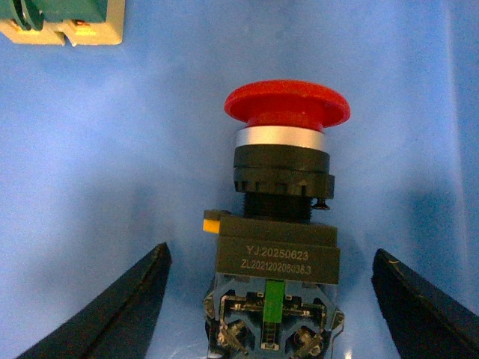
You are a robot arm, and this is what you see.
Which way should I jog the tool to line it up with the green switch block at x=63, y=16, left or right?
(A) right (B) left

B

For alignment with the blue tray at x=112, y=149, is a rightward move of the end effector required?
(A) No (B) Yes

A

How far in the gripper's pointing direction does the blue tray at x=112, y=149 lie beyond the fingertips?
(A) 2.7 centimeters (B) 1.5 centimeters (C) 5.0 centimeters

A

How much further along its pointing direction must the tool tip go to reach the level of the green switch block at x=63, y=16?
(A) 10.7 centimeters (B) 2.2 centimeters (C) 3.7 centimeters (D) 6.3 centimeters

C

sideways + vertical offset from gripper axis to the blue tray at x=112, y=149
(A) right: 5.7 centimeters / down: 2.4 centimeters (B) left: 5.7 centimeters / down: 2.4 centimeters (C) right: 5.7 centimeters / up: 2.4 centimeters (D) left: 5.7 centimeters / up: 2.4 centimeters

D

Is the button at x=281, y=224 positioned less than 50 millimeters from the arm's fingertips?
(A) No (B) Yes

B

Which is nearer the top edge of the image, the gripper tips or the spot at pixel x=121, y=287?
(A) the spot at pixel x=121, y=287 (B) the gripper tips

B

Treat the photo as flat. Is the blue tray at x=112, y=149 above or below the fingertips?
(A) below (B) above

B

